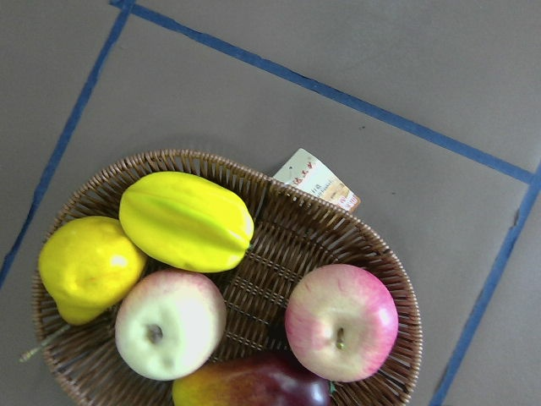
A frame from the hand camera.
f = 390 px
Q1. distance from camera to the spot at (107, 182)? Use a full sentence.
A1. Looking through the camera, the spot at (107, 182) is about 31.7 cm away.

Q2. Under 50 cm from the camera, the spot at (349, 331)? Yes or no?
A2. Yes.

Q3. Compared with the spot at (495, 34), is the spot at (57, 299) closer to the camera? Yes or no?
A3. Yes.

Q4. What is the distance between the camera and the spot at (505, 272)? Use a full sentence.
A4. The picture puts the spot at (505, 272) at a depth of 34.2 cm.

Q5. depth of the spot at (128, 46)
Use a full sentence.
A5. The spot at (128, 46) is at a depth of 36.3 cm.

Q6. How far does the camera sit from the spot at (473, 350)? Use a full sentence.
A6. The range from the camera to the spot at (473, 350) is 34.2 cm.

